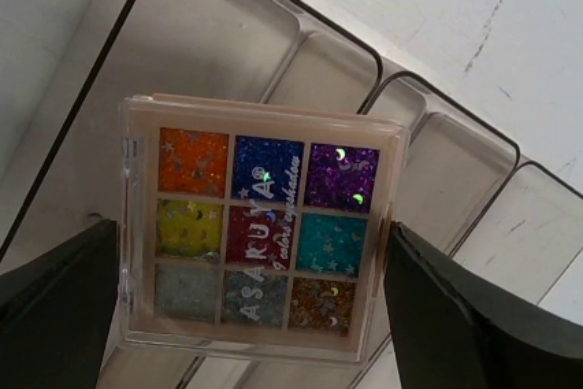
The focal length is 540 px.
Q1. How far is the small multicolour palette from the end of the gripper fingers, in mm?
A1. 18 millimetres

